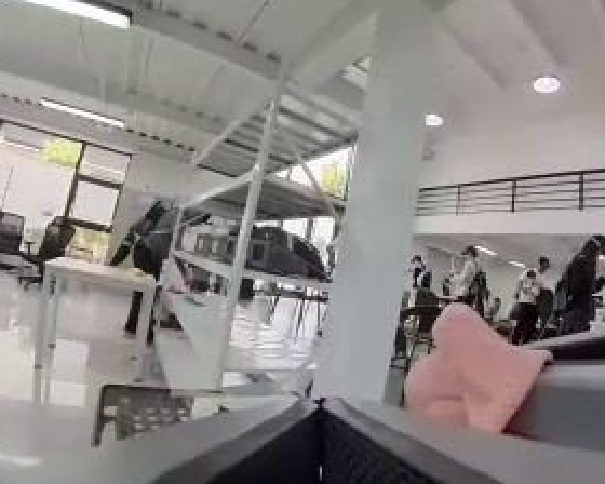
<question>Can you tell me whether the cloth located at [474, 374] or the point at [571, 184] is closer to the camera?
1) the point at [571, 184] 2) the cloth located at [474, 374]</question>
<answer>2)</answer>
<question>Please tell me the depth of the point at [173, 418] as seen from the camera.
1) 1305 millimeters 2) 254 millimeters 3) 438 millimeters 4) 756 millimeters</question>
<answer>4)</answer>
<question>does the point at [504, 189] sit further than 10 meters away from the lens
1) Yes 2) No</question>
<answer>2)</answer>
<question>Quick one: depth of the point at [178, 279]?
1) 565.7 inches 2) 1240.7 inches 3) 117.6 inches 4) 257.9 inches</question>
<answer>3)</answer>
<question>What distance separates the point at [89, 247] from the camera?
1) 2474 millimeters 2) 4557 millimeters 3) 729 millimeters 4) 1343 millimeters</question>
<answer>2)</answer>
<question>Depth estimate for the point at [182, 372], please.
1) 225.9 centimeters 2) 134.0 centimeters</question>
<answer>1)</answer>
